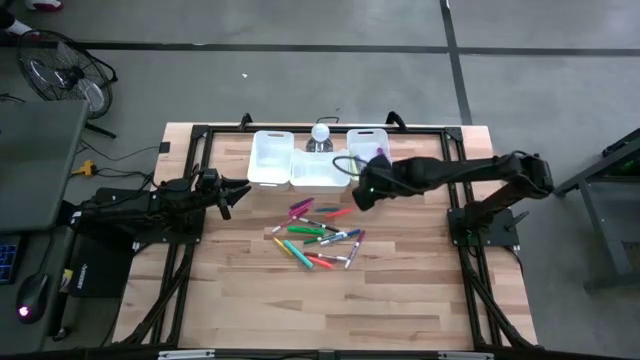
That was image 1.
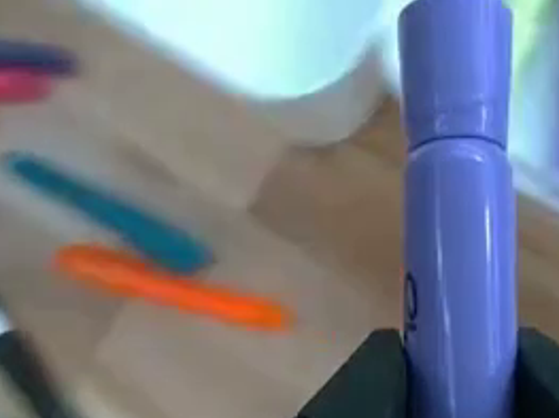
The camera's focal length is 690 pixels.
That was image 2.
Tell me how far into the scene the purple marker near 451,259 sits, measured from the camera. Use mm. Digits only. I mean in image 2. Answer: 91
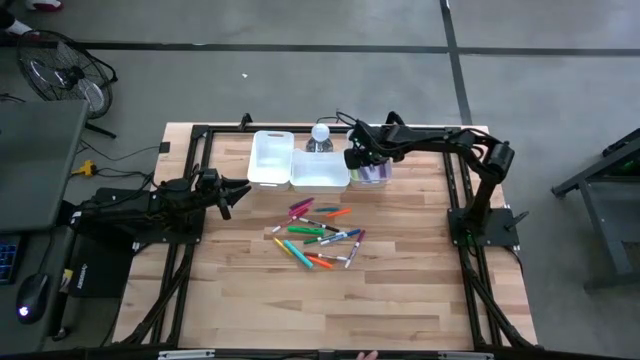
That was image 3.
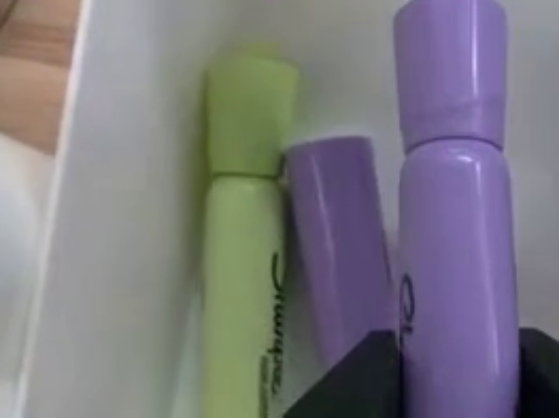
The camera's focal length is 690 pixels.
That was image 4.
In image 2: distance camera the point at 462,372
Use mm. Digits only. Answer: 87
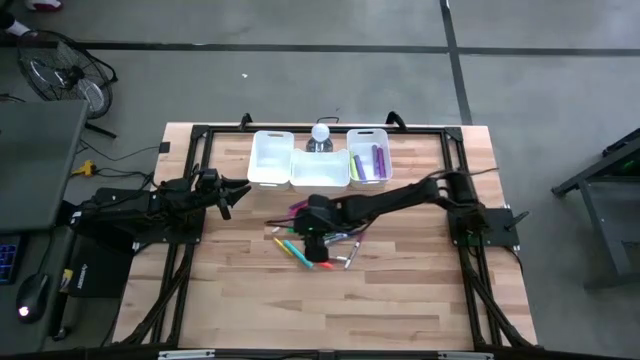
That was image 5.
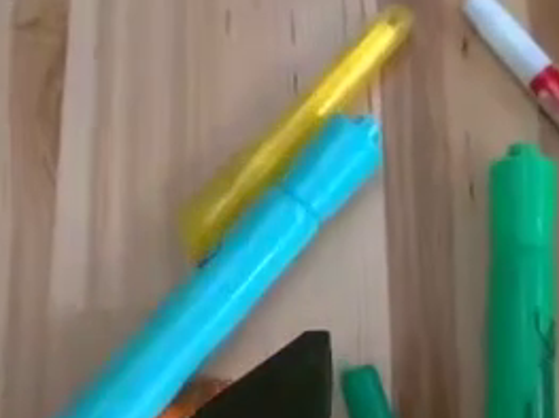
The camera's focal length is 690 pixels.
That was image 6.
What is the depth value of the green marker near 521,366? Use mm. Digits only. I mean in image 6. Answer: 154
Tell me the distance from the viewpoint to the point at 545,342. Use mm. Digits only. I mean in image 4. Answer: 92
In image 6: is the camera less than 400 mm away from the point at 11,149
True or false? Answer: true
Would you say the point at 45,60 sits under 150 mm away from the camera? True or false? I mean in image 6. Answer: false
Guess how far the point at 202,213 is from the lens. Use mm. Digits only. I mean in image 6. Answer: 180
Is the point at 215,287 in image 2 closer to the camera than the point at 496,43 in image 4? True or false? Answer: false
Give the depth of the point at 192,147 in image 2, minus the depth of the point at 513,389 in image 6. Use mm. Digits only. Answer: 123
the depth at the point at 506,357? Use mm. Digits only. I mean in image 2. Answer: 88
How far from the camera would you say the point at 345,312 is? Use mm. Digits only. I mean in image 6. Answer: 176
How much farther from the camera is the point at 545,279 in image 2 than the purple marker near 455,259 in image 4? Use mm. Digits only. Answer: 151
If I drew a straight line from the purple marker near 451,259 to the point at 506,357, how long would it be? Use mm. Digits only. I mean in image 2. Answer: 15
